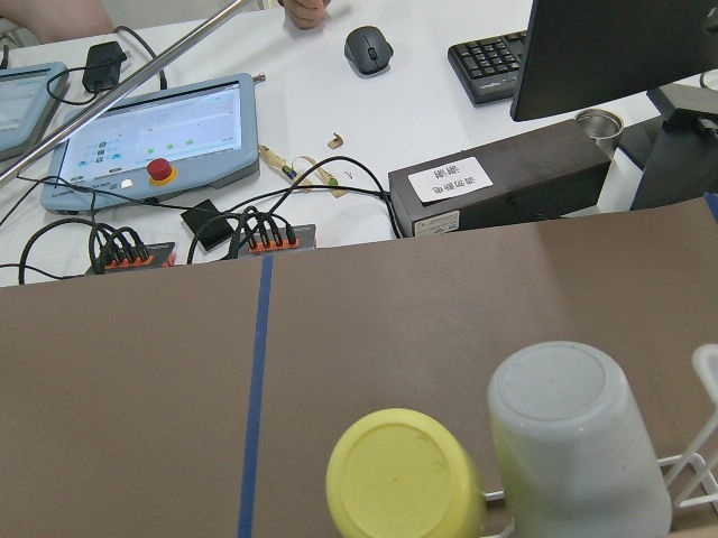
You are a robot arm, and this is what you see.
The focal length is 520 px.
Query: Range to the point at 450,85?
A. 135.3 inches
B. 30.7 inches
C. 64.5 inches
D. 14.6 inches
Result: B. 30.7 inches
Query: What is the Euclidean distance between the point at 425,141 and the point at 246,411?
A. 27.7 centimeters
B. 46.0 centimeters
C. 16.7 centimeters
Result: B. 46.0 centimeters
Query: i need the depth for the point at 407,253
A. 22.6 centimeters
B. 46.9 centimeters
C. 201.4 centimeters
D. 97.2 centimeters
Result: B. 46.9 centimeters
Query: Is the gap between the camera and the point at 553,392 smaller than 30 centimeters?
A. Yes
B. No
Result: A. Yes
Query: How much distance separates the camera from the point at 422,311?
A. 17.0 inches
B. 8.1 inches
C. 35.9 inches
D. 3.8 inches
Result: A. 17.0 inches
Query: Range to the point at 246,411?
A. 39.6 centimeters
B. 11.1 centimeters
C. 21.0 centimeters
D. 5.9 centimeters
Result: A. 39.6 centimeters
